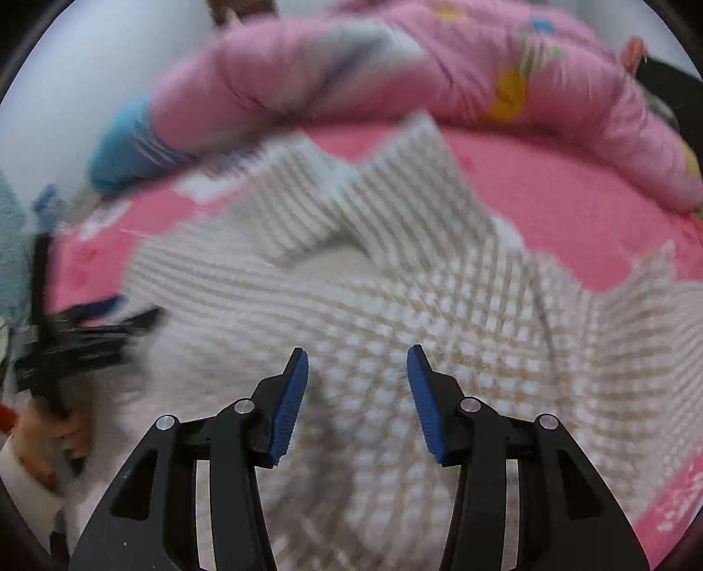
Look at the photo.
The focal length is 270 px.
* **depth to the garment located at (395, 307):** 173 millimeters
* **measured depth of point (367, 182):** 210 millimeters
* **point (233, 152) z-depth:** 478 millimeters
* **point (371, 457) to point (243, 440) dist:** 76 millimeters
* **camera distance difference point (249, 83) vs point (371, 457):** 231 millimeters
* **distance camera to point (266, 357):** 160 millimeters
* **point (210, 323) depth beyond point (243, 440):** 119 millimeters
